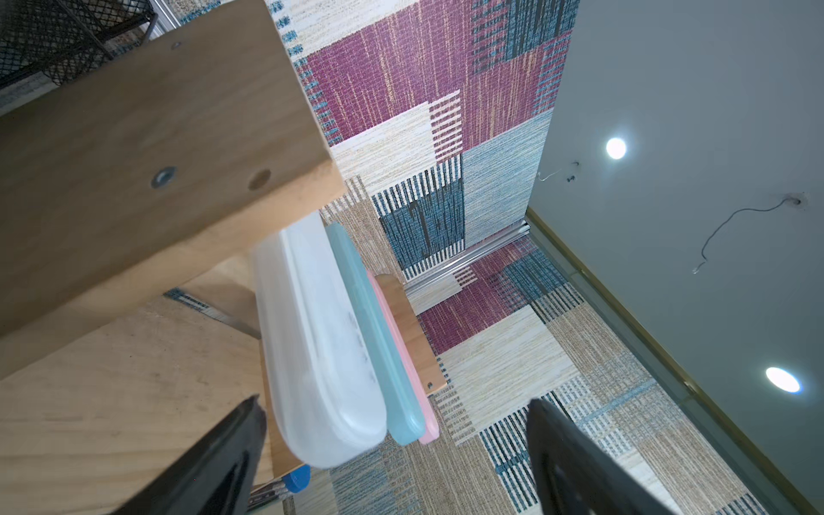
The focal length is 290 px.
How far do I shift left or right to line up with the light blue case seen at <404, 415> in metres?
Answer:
right: 0.005 metres
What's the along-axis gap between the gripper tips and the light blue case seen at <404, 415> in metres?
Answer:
0.075 metres
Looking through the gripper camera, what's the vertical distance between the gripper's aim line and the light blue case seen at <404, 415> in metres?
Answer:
down: 0.108 metres
